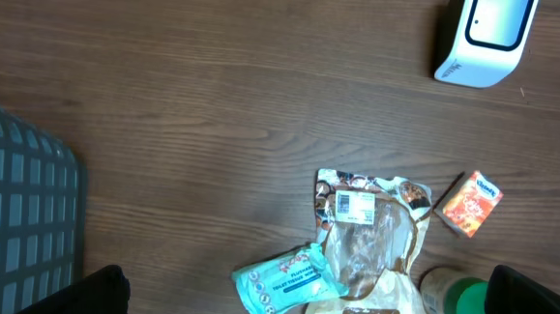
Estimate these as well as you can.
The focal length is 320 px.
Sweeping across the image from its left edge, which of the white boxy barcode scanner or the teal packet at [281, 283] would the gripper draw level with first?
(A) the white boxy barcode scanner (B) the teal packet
B
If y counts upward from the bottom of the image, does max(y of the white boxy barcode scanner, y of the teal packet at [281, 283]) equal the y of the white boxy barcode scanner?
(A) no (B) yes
B
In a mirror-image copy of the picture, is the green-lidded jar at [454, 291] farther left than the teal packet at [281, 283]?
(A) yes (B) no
A
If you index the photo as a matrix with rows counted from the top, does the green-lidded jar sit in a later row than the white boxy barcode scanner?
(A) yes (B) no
A
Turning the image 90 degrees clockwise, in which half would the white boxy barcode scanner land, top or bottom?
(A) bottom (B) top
A
